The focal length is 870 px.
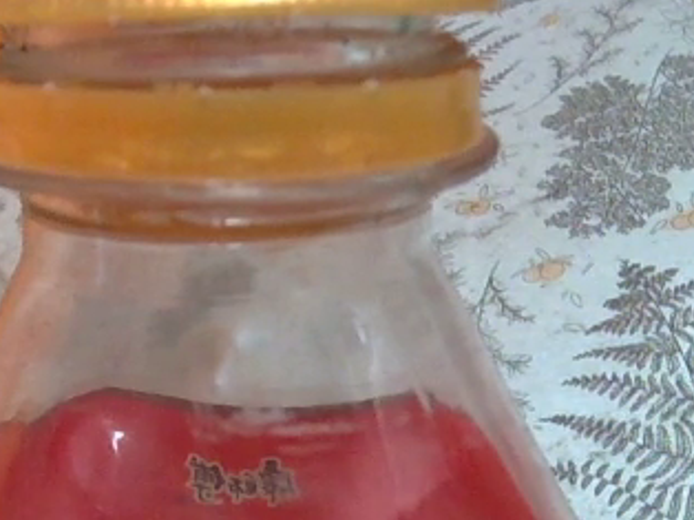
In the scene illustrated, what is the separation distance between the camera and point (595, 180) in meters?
0.405

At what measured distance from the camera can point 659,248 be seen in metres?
0.360

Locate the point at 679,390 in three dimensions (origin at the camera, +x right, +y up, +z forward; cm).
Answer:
(11.2, -4.5, 30.6)

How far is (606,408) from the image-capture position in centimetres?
31.1

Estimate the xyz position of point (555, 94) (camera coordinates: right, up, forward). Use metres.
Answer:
(0.105, 0.083, 0.469)

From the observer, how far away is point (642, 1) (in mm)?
504

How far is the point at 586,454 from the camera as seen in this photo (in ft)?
0.980

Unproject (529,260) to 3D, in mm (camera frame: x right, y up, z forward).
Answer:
(77, -1, 383)

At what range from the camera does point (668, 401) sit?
304 mm

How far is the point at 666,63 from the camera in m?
0.452

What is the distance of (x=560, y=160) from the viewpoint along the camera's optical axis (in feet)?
1.397

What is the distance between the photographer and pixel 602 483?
0.947 ft
